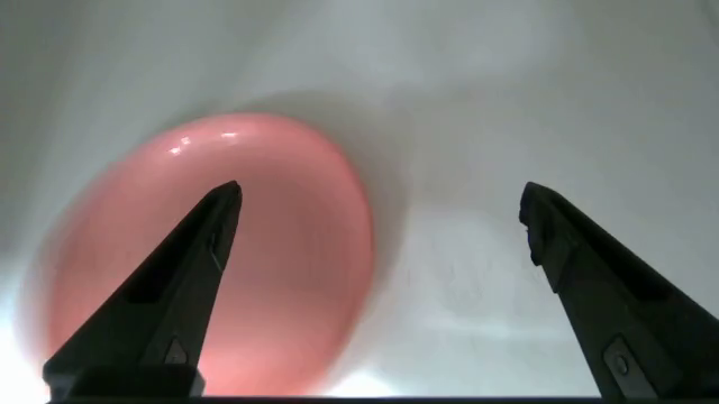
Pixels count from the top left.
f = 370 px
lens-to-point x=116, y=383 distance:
0.06 metres
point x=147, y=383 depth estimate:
0.06 metres
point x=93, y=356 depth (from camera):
0.06 metres
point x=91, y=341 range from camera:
0.07 metres
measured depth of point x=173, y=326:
0.07 metres
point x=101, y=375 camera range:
0.06 metres
